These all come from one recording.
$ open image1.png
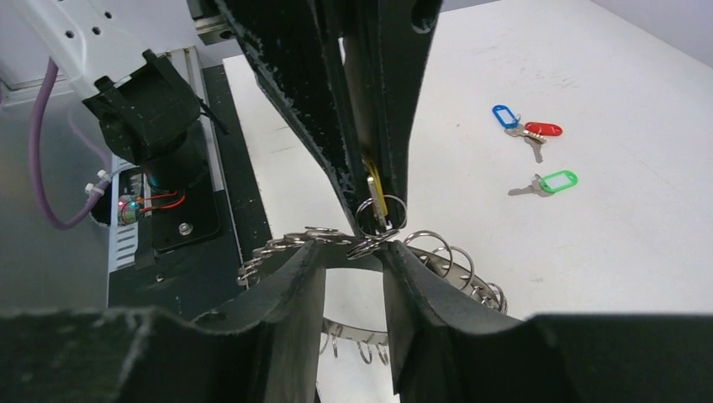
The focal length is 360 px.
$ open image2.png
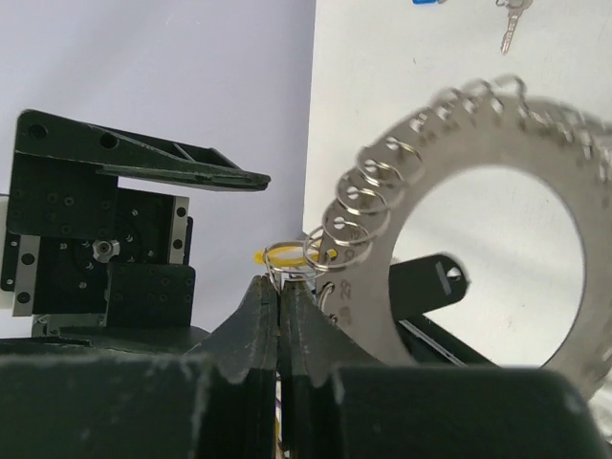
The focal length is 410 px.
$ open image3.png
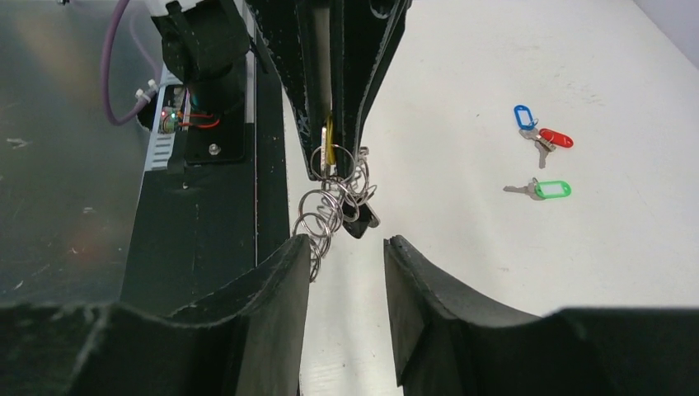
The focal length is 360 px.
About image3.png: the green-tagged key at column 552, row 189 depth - 44.4cm
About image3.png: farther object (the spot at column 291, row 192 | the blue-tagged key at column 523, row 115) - The blue-tagged key at column 523, row 115
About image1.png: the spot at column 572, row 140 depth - 46.4cm
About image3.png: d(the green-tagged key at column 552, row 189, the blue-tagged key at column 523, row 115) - 12.4cm
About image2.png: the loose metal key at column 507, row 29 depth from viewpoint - 34.8cm
